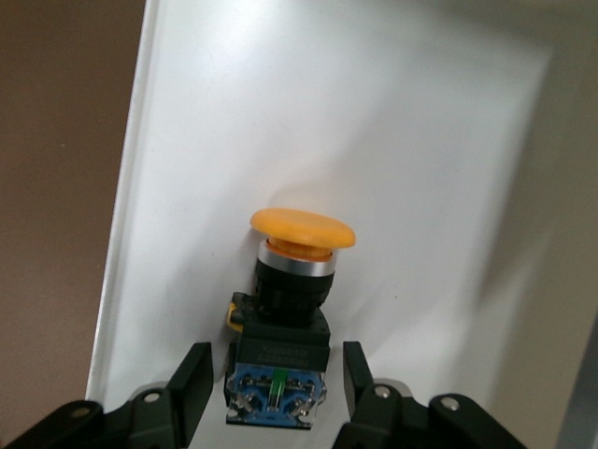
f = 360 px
Question: Does the photo show a button? Reply YES or NO.
Answer: YES

